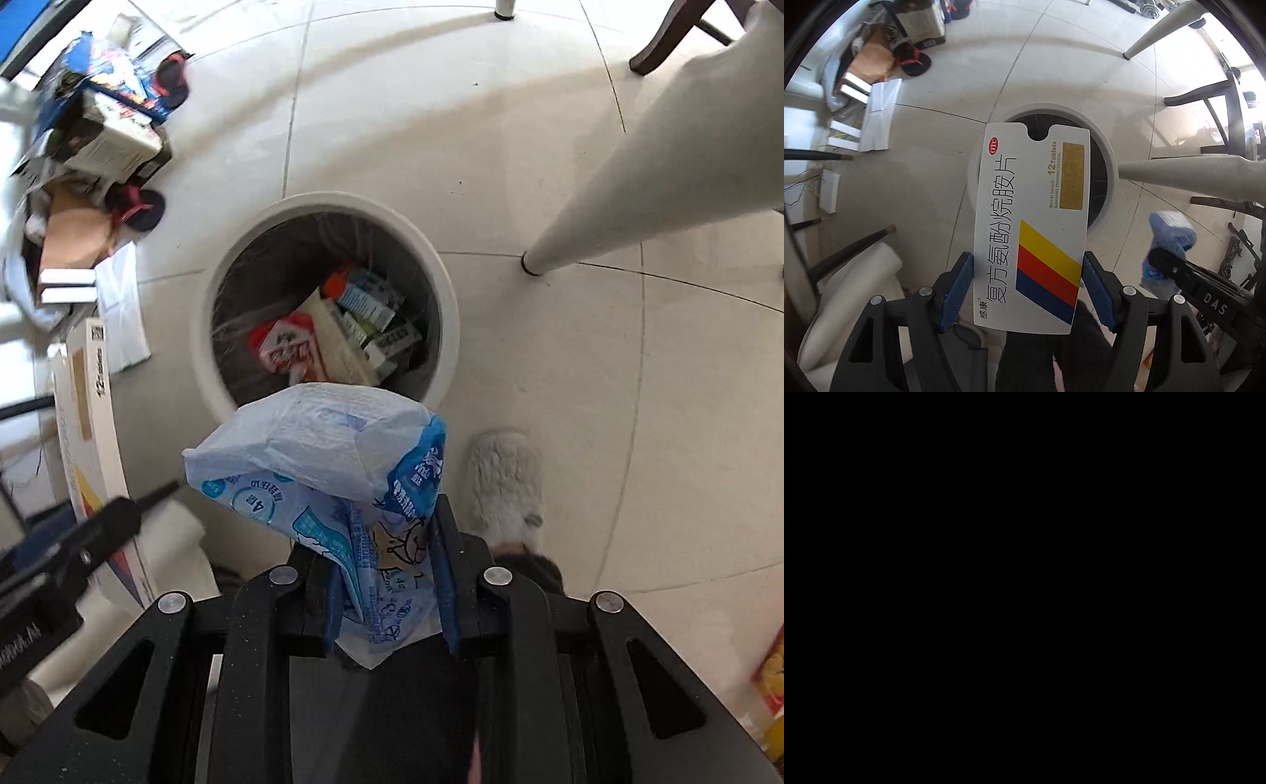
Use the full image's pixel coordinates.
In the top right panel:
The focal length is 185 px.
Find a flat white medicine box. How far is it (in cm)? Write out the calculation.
Pixel: (1034, 223)
Opposite edges: (975, 223), (1086, 231)
Size in the image = √((1086 - 975)² + (231 - 223)²) = 111 px
Real size ≈ 6.8 cm
Distance = focal length · real size / size in the image = 185 · 6.8 / 111 = 11.3 cm
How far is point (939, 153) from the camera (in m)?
0.485
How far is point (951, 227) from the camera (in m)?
0.521
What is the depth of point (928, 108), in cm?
45.7
